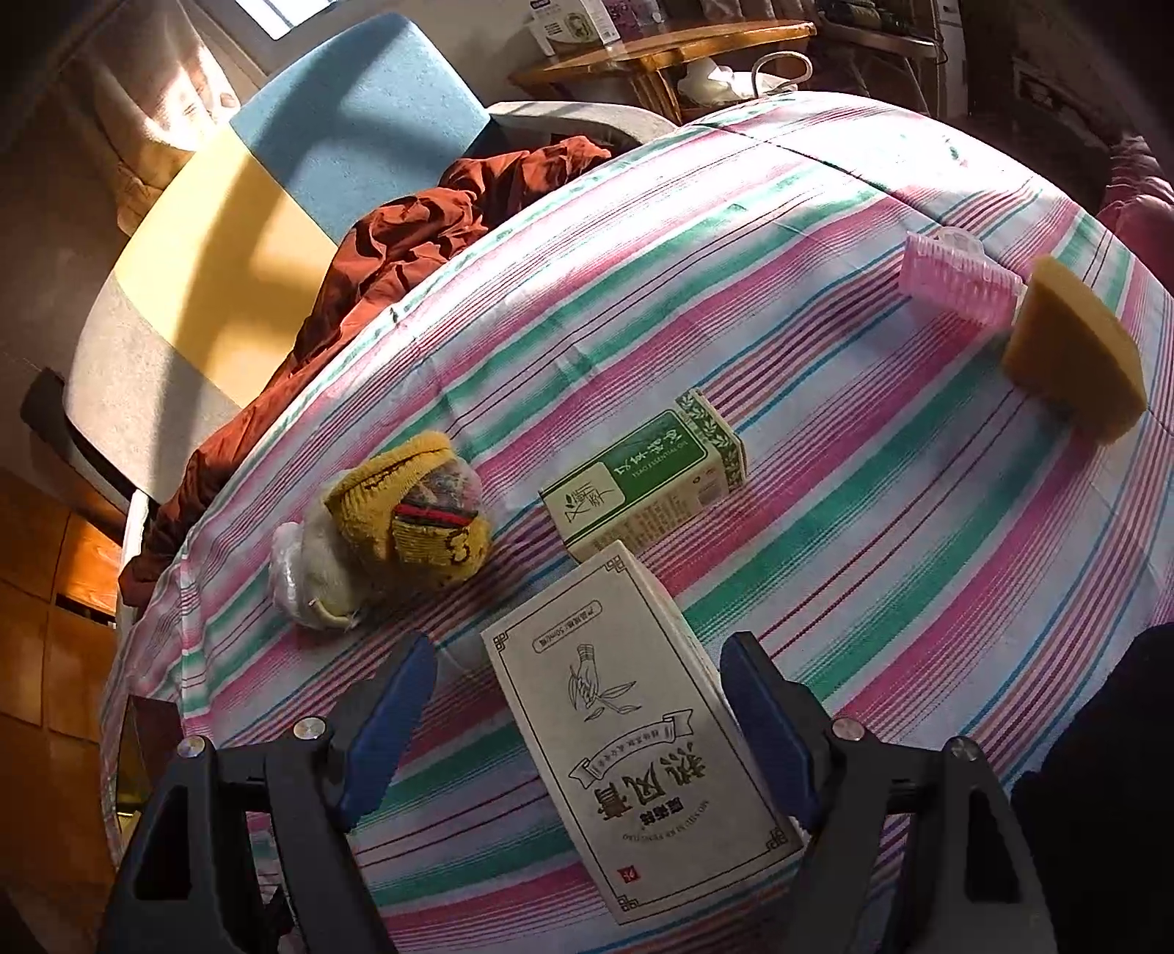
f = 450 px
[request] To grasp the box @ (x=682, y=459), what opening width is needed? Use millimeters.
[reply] 39 millimeters
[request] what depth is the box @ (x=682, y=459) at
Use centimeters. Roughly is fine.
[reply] 15 centimeters
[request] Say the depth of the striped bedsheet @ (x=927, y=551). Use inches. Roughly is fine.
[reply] 5 inches
